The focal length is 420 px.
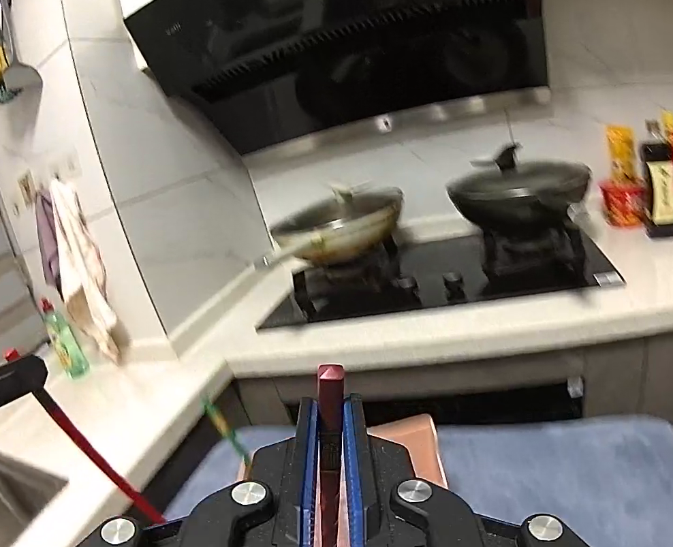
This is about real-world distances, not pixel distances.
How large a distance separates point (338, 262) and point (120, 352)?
1.885 feet

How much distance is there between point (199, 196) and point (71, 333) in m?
0.497

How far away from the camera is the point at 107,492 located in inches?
19.09

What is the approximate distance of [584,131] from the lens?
97.1cm

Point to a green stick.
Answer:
(227, 435)

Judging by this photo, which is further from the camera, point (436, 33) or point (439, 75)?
point (439, 75)

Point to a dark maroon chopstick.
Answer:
(330,503)

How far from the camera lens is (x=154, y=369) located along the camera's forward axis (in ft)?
2.798

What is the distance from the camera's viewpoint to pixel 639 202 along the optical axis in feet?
2.714

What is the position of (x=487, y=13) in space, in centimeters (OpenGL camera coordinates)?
(33.3, 58.4, -76.9)

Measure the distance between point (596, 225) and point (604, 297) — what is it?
0.413 m

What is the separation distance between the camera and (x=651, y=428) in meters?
0.404

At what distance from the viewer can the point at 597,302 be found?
2.019ft

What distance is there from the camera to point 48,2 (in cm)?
62.8

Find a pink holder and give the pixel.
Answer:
(418,442)

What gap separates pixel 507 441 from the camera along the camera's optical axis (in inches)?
19.20

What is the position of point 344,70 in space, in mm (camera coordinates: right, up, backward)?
(20, 502, -958)

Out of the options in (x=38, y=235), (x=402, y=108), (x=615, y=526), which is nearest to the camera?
(x=615, y=526)

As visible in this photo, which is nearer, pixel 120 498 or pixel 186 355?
pixel 120 498

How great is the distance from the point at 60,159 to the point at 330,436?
94.3 centimetres
